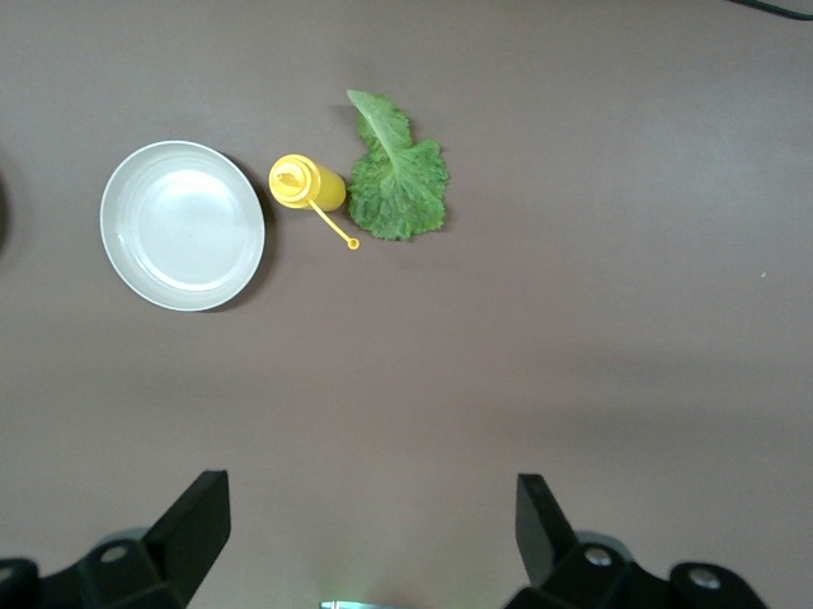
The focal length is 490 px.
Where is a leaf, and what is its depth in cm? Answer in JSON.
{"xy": [399, 180], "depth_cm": 55.4}
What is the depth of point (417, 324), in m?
0.60
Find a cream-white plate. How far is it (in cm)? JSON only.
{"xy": [182, 222], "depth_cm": 59.2}
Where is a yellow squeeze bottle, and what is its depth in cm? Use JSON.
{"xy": [302, 184], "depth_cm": 43.3}
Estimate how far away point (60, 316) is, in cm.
62.9
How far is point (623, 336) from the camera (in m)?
0.59
